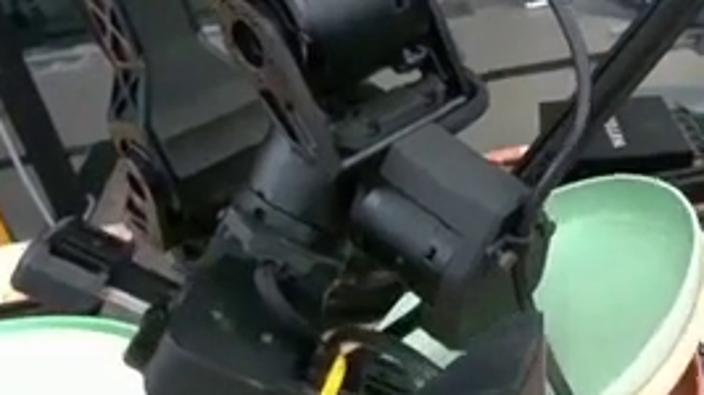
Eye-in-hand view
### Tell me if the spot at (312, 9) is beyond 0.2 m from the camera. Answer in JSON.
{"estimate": true}

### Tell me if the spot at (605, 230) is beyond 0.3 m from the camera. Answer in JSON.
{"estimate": true}

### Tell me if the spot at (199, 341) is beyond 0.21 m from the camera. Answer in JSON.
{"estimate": true}

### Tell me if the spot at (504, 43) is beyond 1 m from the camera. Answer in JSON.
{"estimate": true}

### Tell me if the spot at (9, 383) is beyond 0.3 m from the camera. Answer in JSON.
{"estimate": true}

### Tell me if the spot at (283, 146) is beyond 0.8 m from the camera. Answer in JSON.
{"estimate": false}

